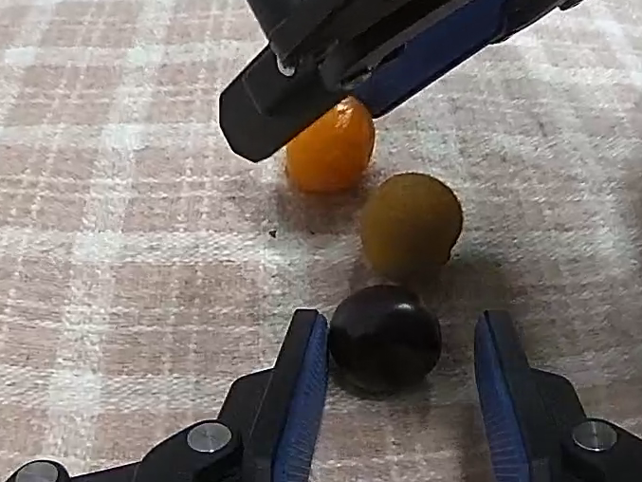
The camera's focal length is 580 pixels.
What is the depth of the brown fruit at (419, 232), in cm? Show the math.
Actual size ≈ 2.3 cm
Edge pixels: (365, 205), (451, 248)
Apparent size = √((451 - 365)² + (248 - 205)²) = 96 px
Distance = focal length · actual size / apparent size = 580 · 2.3 / 96 = 13.9 cm
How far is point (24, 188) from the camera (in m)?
0.139
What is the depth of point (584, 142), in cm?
19.5
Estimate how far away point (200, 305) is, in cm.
13.0
